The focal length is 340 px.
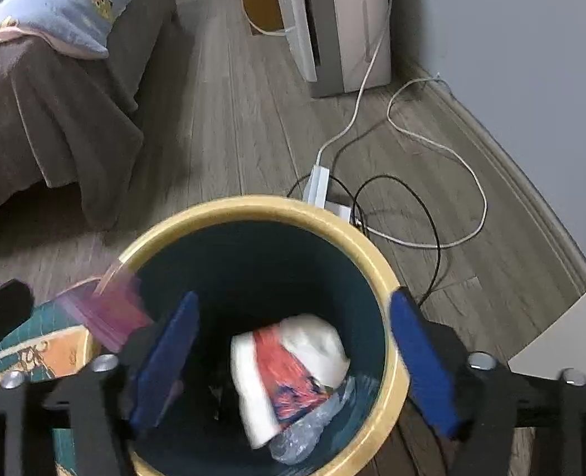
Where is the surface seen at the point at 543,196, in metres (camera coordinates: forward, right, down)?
(0.462, 0.420, -0.061)

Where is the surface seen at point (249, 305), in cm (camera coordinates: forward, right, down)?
(40.8, -5.2, 8.2)

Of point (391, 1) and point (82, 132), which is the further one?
point (391, 1)

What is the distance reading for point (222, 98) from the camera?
956 millimetres

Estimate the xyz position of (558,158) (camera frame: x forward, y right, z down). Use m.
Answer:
(0.397, 0.406, -0.111)

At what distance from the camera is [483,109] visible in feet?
1.854

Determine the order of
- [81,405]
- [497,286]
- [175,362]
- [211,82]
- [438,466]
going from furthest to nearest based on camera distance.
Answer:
[211,82] > [497,286] > [438,466] > [175,362] > [81,405]

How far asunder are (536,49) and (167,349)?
568mm

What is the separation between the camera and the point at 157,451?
22.8 cm

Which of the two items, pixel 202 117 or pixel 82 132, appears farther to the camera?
pixel 202 117

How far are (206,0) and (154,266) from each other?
2.405 metres

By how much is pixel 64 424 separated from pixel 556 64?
0.582 m

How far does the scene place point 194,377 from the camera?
38.6 cm

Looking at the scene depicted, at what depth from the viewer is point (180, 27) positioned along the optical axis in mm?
1600

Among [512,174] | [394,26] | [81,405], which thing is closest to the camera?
[81,405]

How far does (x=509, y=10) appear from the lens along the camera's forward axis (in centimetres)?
37.1

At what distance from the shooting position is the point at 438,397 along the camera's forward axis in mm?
75

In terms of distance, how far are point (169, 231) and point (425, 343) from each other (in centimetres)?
26.1

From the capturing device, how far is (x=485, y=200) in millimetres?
573

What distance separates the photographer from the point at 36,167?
0.588 metres

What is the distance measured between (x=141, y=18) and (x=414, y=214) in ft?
3.896

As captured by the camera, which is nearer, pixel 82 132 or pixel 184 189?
pixel 82 132
